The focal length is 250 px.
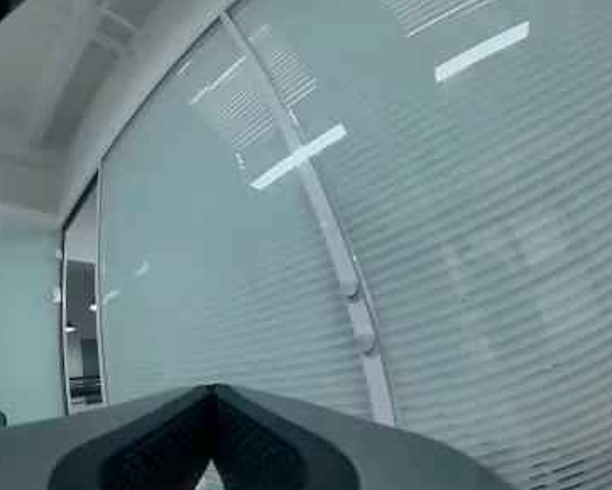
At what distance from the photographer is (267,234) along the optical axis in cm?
58.6

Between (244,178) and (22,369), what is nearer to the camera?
(244,178)

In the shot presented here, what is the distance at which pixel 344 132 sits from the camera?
21.28 inches

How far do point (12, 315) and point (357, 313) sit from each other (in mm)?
2102

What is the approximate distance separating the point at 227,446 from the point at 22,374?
6.812ft

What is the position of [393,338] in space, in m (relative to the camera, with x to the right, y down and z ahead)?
(0.151, 0.153, 0.429)

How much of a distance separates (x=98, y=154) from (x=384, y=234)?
1680 millimetres

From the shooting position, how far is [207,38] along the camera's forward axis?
0.885 m

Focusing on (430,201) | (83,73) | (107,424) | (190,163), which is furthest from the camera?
(83,73)

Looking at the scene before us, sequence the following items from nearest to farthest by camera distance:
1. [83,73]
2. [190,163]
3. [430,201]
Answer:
[430,201] → [190,163] → [83,73]

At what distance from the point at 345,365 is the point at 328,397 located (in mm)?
72

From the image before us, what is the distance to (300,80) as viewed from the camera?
2.022 ft

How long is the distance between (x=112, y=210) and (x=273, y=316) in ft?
3.331

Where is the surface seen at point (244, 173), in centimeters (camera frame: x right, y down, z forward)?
(-15.4, -19.1, 65.0)

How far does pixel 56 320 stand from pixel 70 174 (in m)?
1.284

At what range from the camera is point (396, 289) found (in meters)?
0.444

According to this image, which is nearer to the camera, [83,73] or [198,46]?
[198,46]

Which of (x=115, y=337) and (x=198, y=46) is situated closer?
(x=115, y=337)

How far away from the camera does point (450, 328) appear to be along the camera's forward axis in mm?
397

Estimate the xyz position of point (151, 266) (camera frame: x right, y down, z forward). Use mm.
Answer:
(-524, 70, 760)

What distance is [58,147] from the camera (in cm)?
174.7

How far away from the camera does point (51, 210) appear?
1505 mm

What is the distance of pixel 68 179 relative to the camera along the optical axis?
1.532m
